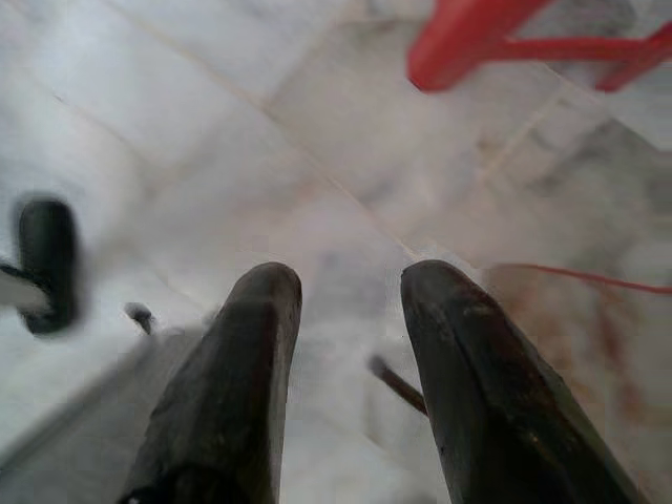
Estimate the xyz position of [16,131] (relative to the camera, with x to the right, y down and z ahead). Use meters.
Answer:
(-0.439, -0.160, 0.582)

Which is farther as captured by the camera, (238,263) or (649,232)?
(649,232)

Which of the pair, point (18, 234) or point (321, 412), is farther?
point (321, 412)

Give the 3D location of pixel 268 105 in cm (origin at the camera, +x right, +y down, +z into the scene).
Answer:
(-9.5, -20.5, 60.9)

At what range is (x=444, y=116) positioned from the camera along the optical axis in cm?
63.5

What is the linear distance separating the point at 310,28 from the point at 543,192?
438 millimetres

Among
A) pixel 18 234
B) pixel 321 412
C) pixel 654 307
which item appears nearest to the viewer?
pixel 18 234

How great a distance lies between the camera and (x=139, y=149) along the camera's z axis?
1.967 feet

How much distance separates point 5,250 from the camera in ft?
1.95

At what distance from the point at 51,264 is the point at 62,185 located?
112mm

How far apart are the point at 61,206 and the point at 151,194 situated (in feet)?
0.41

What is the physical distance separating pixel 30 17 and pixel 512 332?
0.74m

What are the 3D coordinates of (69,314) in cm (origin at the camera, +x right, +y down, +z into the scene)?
(-38.4, 9.7, 61.1)

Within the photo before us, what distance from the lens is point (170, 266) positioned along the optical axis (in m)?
0.62

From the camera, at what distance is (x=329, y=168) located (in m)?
0.63

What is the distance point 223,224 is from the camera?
2.046 ft

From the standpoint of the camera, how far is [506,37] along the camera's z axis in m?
0.50

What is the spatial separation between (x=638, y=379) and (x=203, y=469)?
1019 millimetres

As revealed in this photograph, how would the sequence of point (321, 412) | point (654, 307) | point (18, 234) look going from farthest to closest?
point (654, 307) → point (321, 412) → point (18, 234)

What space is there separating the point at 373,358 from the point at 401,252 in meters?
0.18

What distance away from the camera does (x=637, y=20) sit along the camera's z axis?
65.0 centimetres

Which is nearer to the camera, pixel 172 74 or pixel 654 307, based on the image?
pixel 172 74

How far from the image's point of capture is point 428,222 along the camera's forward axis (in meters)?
0.65
